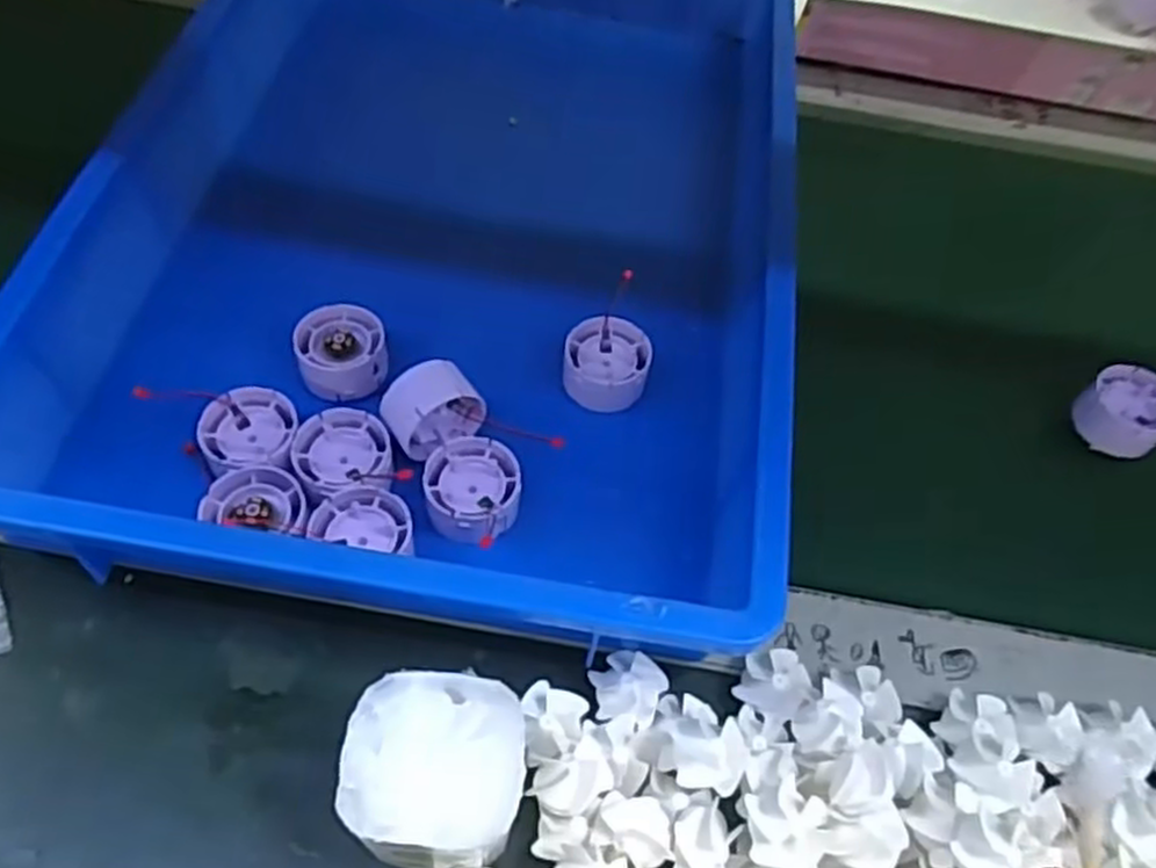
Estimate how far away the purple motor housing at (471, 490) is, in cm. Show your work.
Endpoints: (471, 436), (471, 544)
True size ≈ 5.3 cm
Size in pixels = 544 - 436 = 108 px
Focal length ≈ 870 px
Distance = focal length × true size / size in pixels = 870 × 5.3 / 108 = 42.7 cm
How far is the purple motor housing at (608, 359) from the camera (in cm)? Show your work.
Endpoints: (607, 316), (607, 413)
True size ≈ 5.4 cm
Size in pixels = 413 - 316 = 97 px
Distance = focal length × true size / size in pixels = 870 × 5.4 / 97 = 48.4 cm
